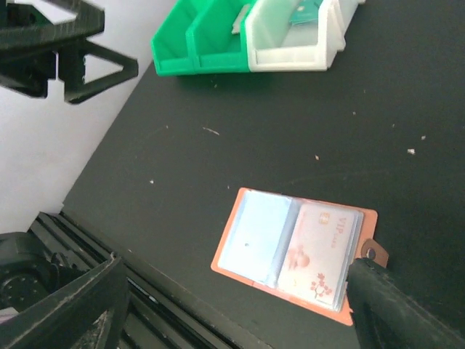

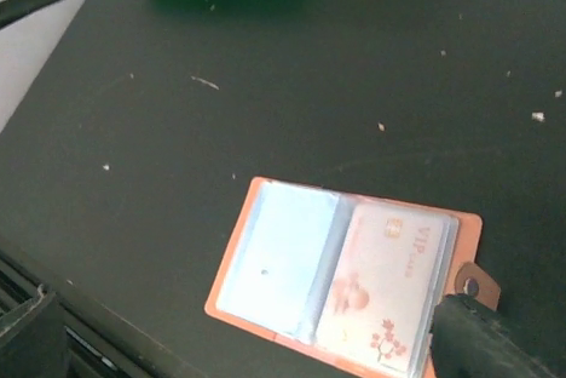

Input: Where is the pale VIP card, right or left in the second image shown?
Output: Right.
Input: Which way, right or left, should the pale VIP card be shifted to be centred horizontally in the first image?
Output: Left.
